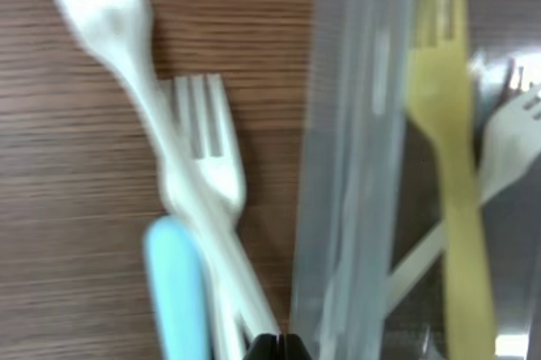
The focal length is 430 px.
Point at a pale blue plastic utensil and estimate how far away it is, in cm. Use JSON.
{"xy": [172, 257], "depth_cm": 16.0}
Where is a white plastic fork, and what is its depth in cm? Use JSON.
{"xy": [533, 119], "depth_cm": 17.9}
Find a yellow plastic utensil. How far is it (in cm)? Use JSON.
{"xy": [440, 98], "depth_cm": 17.1}
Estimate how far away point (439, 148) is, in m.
0.175
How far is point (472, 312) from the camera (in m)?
0.189
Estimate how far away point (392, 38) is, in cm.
16.5
